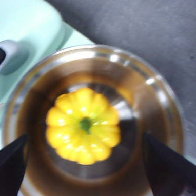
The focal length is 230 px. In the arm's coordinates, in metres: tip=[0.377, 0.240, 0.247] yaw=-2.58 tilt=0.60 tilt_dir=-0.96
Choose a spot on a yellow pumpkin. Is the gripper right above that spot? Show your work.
Yellow pumpkin: at (82, 125)
Going straight down, the gripper lands at: (87, 140)
Error right in the image ≈ -0.005 m
Error up in the image ≈ 0.014 m
Image right, in the arm's axes = (cos(yaw), sin(yaw)) = (cos(-2.58), sin(-2.58)) = (-0.846, -0.533)
Image up, in the arm's axes = (-sin(yaw), cos(yaw)) = (0.533, -0.846)
Move = error right × image right + error up × image up = -0.005 × (-0.846, -0.533) + 0.014 × (0.533, -0.846) = (0.012, -0.009) m
Target = tip + move = (0.377, 0.240) + (0.012, -0.009) = (0.389, 0.231) m
Distance to move = √(0.012² + (-0.009)²) = 0.015 m
Lined up (within 0.02 m)? 0.015 < 0.02, so yes
